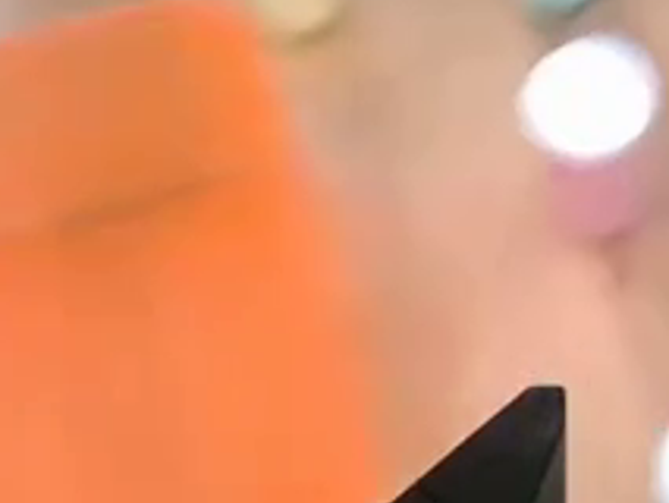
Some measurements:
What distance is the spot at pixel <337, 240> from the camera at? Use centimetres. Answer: 28.0
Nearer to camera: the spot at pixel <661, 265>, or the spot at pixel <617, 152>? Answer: spot at pixel <617, 152>
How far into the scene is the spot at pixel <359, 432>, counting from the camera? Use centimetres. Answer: 26.2
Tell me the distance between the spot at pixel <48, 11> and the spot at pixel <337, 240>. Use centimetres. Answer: 11.6
